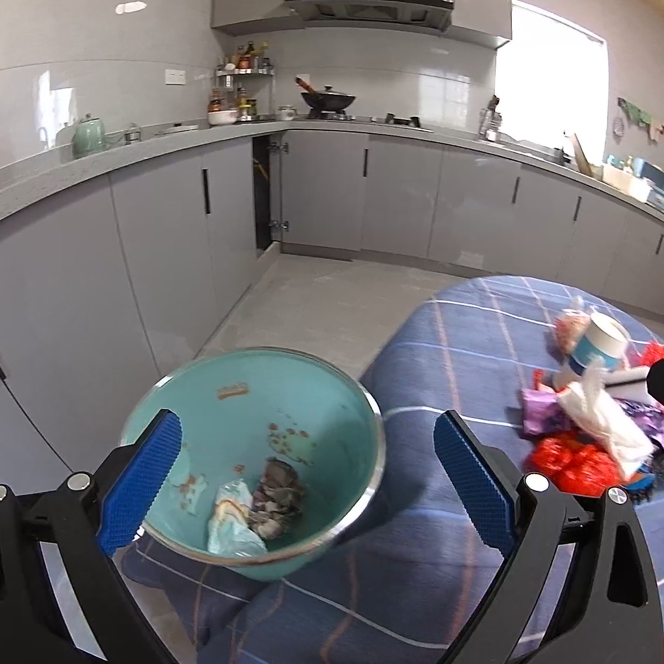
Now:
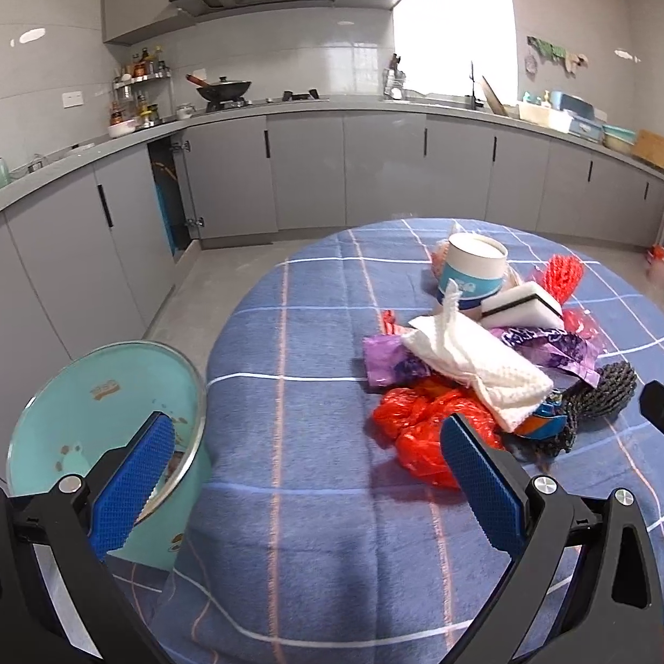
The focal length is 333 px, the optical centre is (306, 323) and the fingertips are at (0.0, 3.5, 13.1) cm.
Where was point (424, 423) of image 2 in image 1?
[577, 470]
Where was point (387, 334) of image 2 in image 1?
[536, 389]
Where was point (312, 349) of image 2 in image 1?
[475, 392]
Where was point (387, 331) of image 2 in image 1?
[536, 387]
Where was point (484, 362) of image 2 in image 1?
[617, 427]
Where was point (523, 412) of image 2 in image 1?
[634, 468]
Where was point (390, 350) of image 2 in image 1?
[545, 405]
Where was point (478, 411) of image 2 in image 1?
[610, 463]
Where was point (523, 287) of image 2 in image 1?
[640, 370]
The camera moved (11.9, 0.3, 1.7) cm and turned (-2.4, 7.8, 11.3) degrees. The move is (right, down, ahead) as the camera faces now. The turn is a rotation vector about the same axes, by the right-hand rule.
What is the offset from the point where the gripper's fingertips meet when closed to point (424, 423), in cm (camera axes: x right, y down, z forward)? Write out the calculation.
In image 1: (577, 470)
Lens distortion: too large to triangulate
Estimated depth ≈ 17.1 cm
Right of the camera ≈ 6.5 cm
Down from the camera ≈ 5.6 cm
Offset = (right, down, depth) − fingertips = (6.5, 5.6, 17.1) − (0.0, 3.5, 13.1) = (6.5, 2.1, 4.0) cm
Between the fingers? no
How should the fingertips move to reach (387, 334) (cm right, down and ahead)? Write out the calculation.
In image 1: (536, 389)
Lens distortion: too large to triangulate
Estimated depth ≈ 26.5 cm
Right of the camera ≈ 6.6 cm
Down from the camera ≈ 0.9 cm
Offset = (right, down, depth) − fingertips = (6.6, 0.9, 26.5) − (0.0, 3.5, 13.1) = (6.6, -2.6, 13.4) cm
Between the fingers? no
